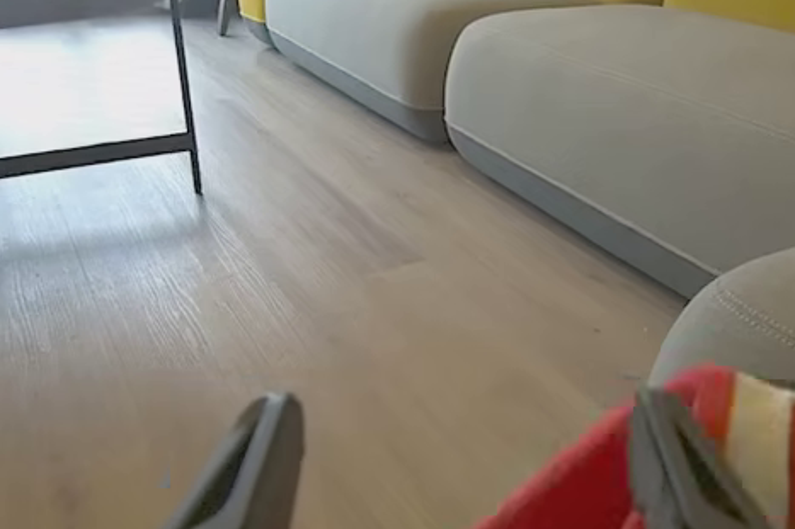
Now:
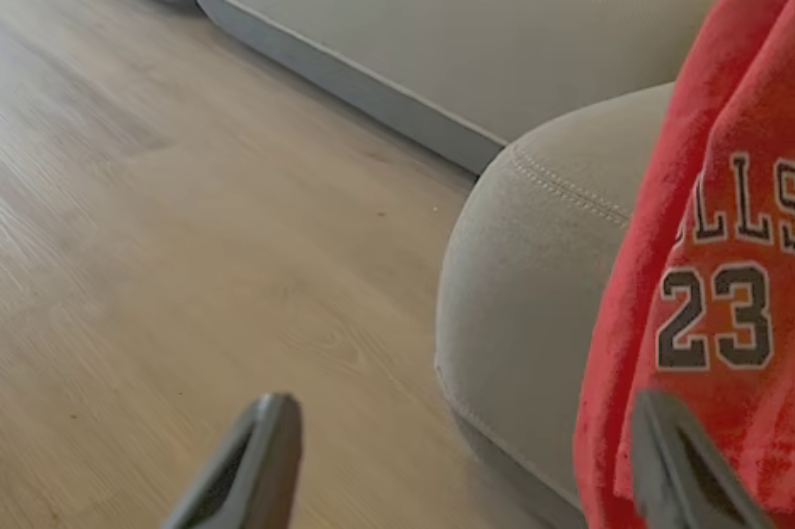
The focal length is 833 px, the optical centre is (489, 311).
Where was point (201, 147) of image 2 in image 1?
[446, 264]
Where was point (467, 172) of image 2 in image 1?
[678, 296]
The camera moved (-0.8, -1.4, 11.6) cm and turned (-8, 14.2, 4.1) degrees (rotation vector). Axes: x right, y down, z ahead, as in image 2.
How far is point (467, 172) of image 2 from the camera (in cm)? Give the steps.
Match in image 1: (678, 296)
Lens distortion: small
With the camera's turn undone = (678, 296) rotated by (8, -14.2, -4.1) degrees = (464, 174)
Disparity in x = 464 - 467 = -3 px, too small to triangulate
Depth by eye ≈ 130.2 cm
